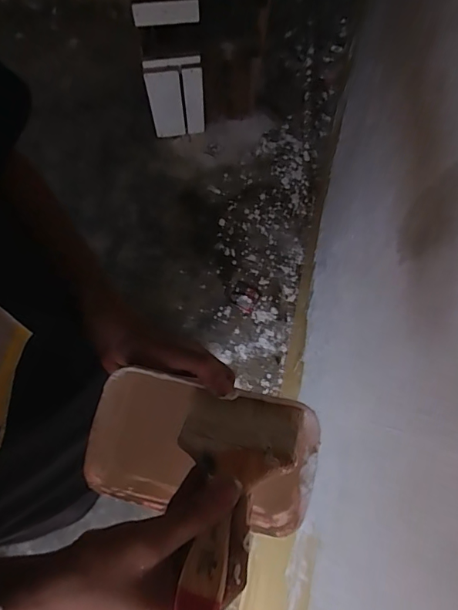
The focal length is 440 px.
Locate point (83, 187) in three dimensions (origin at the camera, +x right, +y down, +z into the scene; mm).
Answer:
(-512, -416, 1512)

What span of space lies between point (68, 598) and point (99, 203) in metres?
1.39

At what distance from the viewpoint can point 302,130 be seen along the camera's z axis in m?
1.56

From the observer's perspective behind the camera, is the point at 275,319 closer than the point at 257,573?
No

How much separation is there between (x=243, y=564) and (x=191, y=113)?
1438 mm

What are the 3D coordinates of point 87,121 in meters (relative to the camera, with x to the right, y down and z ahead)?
(-0.522, -0.678, 1.576)

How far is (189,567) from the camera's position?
0.939 feet

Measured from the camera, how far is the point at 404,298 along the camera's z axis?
2.002 ft

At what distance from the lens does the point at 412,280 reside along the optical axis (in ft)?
1.94

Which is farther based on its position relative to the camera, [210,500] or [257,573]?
[257,573]

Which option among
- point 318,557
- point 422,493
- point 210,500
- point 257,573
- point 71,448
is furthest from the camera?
point 257,573

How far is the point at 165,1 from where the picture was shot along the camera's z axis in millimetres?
1018

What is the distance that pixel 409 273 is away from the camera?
60.3 centimetres

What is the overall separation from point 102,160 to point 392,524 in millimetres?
1425

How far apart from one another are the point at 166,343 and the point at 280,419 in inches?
4.54

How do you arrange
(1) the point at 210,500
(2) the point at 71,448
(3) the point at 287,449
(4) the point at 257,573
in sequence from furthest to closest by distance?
(4) the point at 257,573, (2) the point at 71,448, (3) the point at 287,449, (1) the point at 210,500

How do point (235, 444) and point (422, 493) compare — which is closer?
point (235, 444)

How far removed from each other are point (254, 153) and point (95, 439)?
4.505ft

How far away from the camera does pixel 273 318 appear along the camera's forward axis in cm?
146.9

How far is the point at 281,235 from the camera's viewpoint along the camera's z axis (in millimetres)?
1526

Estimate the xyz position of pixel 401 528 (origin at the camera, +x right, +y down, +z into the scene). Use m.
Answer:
(0.192, 0.249, 0.513)

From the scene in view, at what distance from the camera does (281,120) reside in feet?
5.12

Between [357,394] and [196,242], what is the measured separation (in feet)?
3.09
